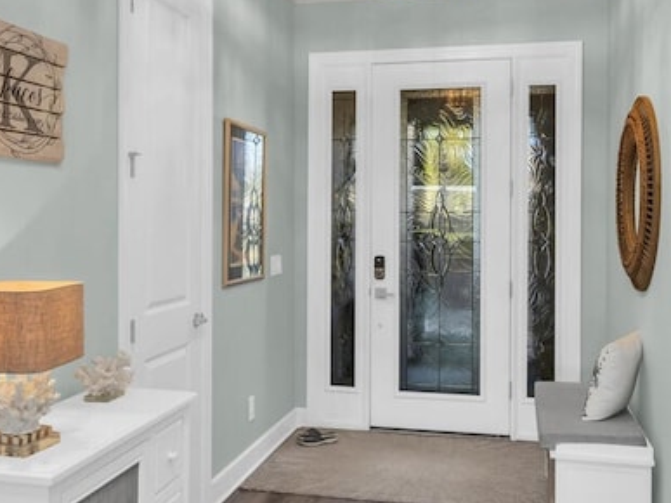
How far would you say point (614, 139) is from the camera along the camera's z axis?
13.7 feet

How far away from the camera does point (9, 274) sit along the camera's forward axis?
81.8 inches

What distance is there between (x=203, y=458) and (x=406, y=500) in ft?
3.29

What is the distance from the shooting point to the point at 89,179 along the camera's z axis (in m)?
2.48

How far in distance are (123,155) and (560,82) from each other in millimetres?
2899

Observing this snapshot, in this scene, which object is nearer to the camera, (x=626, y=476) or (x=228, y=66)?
(x=626, y=476)

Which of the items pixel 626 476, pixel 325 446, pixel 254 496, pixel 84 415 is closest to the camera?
pixel 84 415

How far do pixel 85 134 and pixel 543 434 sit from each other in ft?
6.93

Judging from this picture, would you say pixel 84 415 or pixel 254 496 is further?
pixel 254 496

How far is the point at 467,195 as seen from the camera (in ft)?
15.4

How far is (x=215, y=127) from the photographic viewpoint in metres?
3.56

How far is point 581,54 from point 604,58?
13 centimetres

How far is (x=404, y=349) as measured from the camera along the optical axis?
481 cm

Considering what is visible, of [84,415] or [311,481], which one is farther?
[311,481]

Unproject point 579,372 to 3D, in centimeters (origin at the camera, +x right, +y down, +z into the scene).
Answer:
(148, 73, 455)

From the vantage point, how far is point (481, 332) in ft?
15.4

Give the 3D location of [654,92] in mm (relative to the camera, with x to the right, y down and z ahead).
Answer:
(1319, -656, 3067)

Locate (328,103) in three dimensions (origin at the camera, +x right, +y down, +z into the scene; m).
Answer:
(-0.04, -0.96, 4.82)

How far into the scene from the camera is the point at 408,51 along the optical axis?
185 inches

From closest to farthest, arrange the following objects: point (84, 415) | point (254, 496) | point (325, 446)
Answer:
point (84, 415), point (254, 496), point (325, 446)

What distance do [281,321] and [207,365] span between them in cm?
121

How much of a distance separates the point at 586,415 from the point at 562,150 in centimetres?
189

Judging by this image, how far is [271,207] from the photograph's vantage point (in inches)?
175
